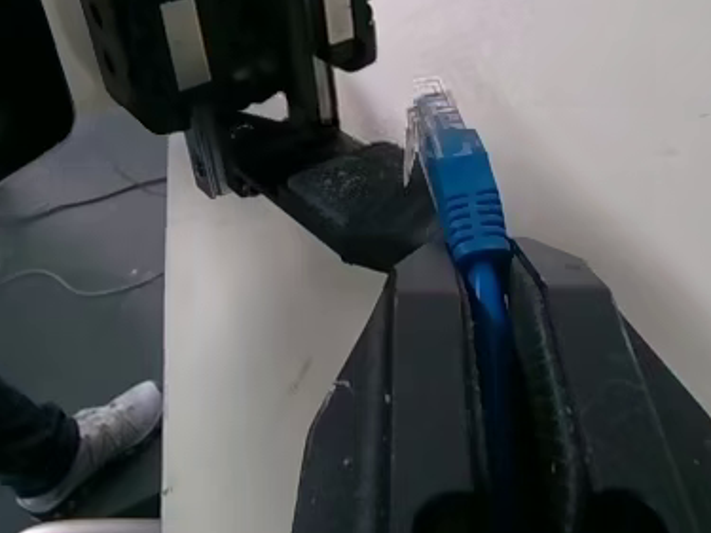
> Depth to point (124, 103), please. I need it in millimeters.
170 millimeters
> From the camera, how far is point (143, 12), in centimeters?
15.0 centimeters
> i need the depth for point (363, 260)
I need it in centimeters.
15.7 centimeters
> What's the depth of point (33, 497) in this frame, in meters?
1.103 meters
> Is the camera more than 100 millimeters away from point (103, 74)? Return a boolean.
True
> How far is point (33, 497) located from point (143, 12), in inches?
43.3 inches
